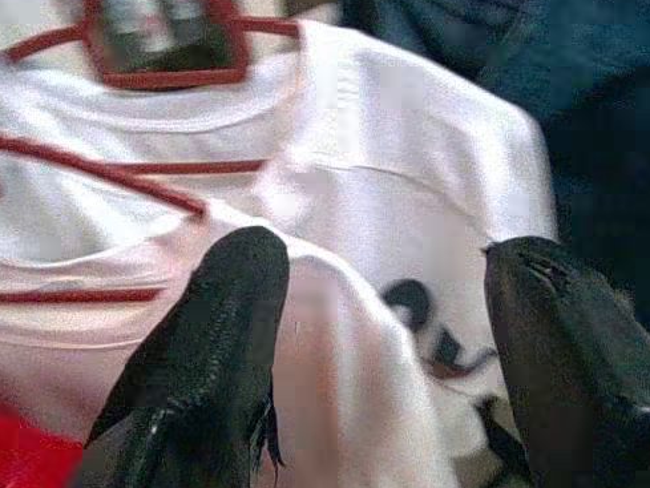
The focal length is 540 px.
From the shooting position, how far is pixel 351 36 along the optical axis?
0.819 feet

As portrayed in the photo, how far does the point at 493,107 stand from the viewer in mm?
264

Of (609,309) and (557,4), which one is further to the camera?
(557,4)

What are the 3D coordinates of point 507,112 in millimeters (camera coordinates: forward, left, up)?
(264, -91, 66)

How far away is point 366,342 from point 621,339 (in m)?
0.18

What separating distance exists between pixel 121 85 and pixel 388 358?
19.5cm

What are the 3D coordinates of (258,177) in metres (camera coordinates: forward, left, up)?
(0.298, 0.036, 0.037)

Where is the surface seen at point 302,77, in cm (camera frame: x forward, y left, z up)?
(26.1, 1.1, 8.1)

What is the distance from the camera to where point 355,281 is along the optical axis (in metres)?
0.23

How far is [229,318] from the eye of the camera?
73 millimetres

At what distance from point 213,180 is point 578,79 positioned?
0.22 meters

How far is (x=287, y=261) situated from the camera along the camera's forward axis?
0.338ft

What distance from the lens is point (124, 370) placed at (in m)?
0.07

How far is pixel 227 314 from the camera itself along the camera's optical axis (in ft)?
0.24

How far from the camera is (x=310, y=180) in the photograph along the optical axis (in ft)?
0.96

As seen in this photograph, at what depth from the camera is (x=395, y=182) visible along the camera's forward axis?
0.30 m

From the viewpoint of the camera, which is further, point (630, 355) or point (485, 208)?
point (485, 208)

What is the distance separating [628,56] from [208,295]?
0.997 ft

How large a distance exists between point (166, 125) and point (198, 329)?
9.68 inches

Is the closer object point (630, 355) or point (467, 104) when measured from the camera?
point (630, 355)

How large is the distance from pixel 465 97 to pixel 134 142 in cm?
17.9
